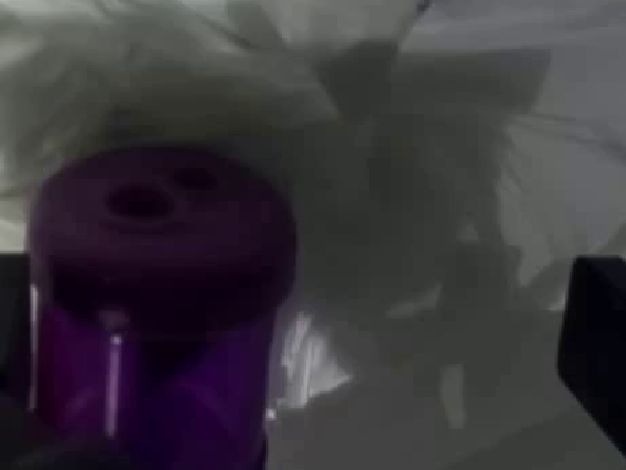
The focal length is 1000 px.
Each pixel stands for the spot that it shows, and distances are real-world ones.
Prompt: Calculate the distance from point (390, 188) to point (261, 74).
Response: Roughly 34 mm

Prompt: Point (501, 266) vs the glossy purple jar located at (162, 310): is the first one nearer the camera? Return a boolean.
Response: False

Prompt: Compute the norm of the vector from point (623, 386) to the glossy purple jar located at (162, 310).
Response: Roughly 66 mm

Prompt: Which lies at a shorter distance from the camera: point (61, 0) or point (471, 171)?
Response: Point (61, 0)

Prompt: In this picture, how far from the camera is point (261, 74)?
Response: Roughly 175 mm

